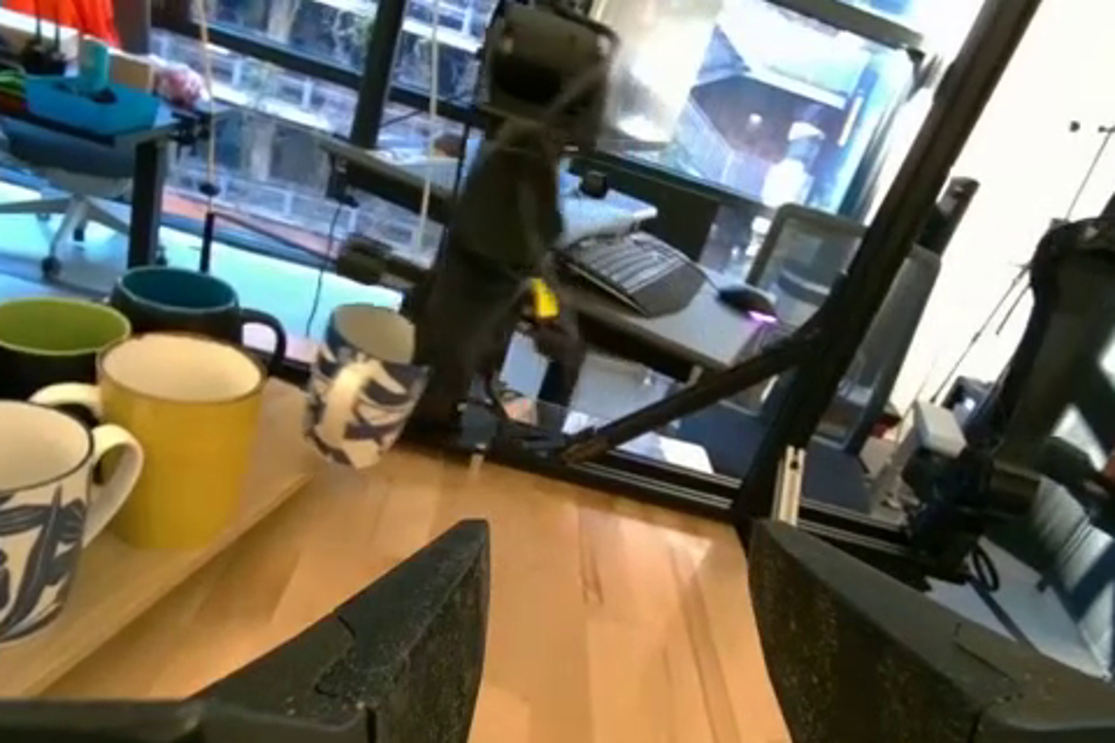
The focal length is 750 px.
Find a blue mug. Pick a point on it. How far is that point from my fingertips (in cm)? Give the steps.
Where the fingertips would meet: pixel (618, 548), depth: about 11.0 cm
Blue mug: pixel (368, 381), depth: about 52.6 cm
Forward = object depth - fingertip depth = 52.6 - 11.0 = 41.6 cm
Right of the fingertips: about -13.6 cm
Down from the fingertips: about -4.3 cm
Straight-line distance = sqrt(forward^2 + right^2 + down^2) = sqrt(41.6^2 + (-13.6)^2 + (-4.3)^2) = 44.0 cm
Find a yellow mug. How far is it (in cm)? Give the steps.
Location: (177, 388)
Opposite edges: (121, 341), (229, 520)
Size in pixels = sqrt((229 - 121)^2 + (520 - 341)^2) = 209 px
Actual size: about 13.7 cm
Distance = focal length * actual size / size in pixels = 750 * 13.7 / 209 = 49.2 cm
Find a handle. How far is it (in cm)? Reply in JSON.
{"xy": [110, 435], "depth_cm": 42.3}
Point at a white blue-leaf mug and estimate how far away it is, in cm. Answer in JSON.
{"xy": [12, 451], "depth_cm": 38.1}
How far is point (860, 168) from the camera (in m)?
3.662
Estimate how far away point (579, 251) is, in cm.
131.3
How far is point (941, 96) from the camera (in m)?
0.656
